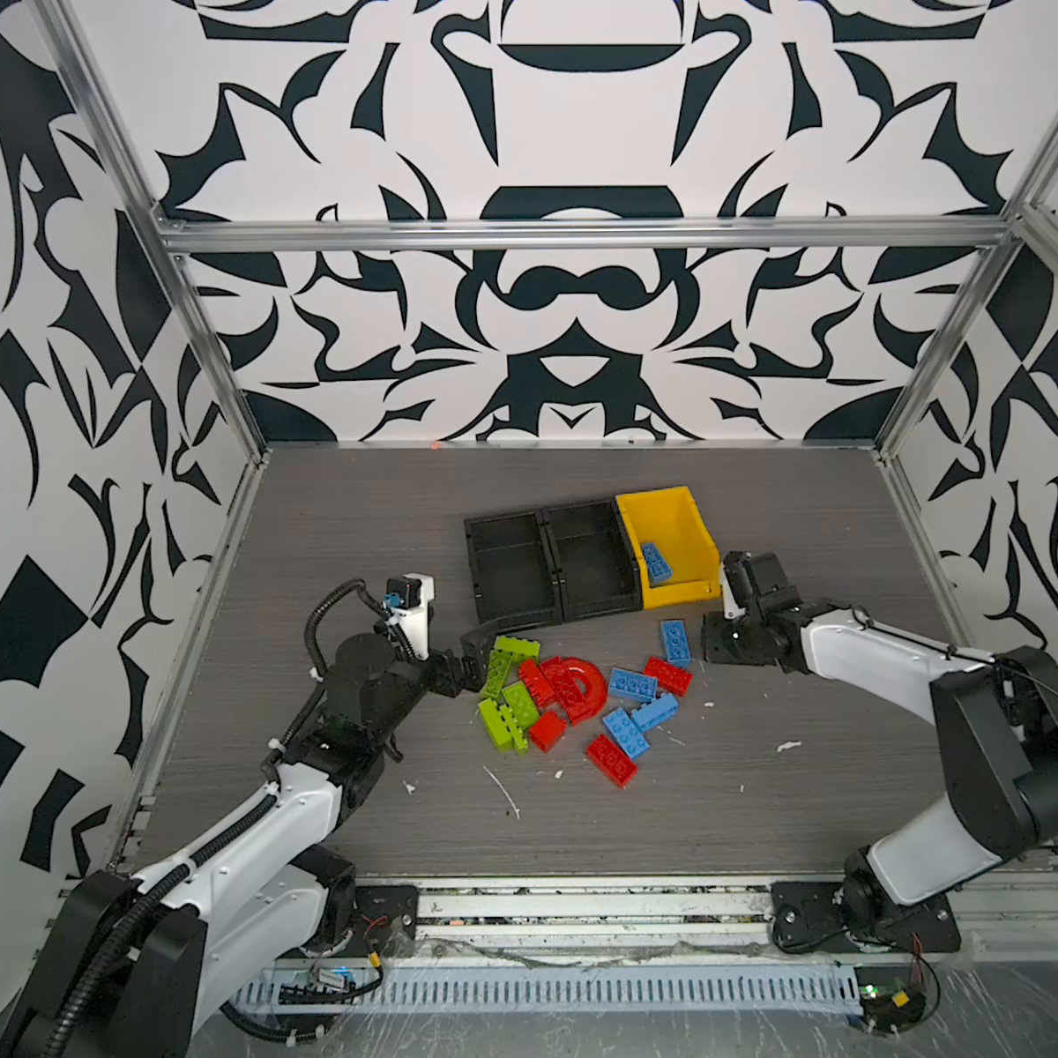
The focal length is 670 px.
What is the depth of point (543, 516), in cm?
103.6
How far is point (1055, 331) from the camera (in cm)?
88.6
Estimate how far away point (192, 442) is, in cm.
108.0
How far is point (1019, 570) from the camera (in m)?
0.951
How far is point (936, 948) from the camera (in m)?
0.735
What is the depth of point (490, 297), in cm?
106.2
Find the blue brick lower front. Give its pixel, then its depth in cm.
(621, 724), 89.2 cm
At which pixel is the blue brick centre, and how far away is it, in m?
(622, 683), 0.930 m
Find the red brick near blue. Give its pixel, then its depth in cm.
(669, 676), 93.6 cm
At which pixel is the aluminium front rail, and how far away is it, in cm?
(1002, 919), 77.2 cm
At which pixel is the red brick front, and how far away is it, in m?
(603, 752), 0.870 m
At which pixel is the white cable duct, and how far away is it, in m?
(478, 987), 0.719 m
